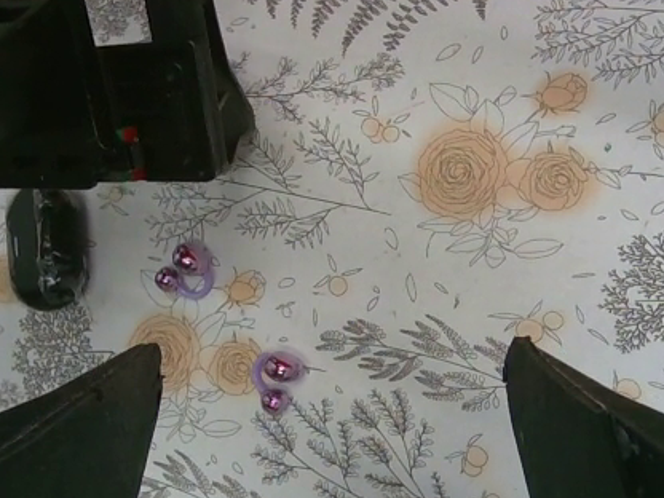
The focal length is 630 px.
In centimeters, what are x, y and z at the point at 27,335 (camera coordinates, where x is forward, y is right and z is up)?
(34.2, -16.7, -4.8)

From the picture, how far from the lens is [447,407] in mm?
278

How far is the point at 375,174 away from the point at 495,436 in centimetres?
13.1

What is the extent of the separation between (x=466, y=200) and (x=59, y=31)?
177 millimetres

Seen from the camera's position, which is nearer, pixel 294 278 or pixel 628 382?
pixel 628 382

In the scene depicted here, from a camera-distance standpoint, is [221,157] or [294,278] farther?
[294,278]

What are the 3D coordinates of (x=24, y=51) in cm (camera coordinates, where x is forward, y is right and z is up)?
(20.5, -9.9, 6.4)

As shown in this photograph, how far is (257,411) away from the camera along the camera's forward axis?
302 mm

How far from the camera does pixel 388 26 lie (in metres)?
0.306

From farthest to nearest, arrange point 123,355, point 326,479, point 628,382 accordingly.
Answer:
point 326,479, point 628,382, point 123,355

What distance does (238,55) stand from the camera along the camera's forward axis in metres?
0.326

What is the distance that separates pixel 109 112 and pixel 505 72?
173 millimetres

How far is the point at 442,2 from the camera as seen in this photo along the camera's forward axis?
0.983 feet

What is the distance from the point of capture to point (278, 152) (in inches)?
12.35

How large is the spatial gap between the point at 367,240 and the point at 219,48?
107 millimetres

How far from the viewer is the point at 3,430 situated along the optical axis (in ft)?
0.295

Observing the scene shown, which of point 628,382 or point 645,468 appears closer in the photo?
point 645,468

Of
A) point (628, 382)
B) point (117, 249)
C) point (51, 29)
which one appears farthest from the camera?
point (117, 249)

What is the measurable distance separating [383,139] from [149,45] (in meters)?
0.120

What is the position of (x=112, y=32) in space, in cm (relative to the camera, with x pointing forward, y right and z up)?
(34.8, -12.0, 11.8)

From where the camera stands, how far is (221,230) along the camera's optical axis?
317 millimetres

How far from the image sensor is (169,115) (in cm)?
22.9

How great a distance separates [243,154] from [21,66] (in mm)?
128
